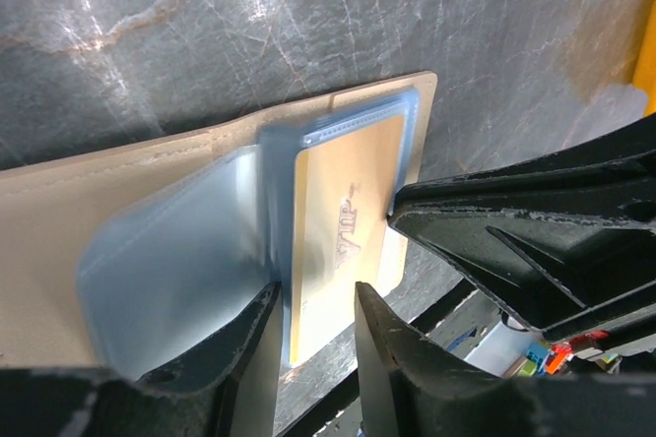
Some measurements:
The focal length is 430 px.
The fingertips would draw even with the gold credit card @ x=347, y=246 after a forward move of 0.018 m.
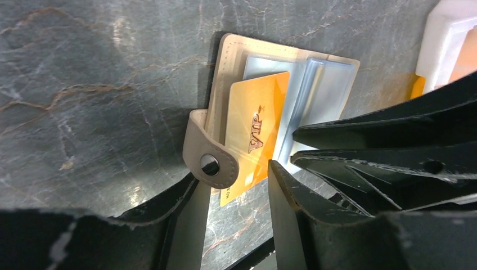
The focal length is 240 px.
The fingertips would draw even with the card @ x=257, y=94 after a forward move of 0.030 m.
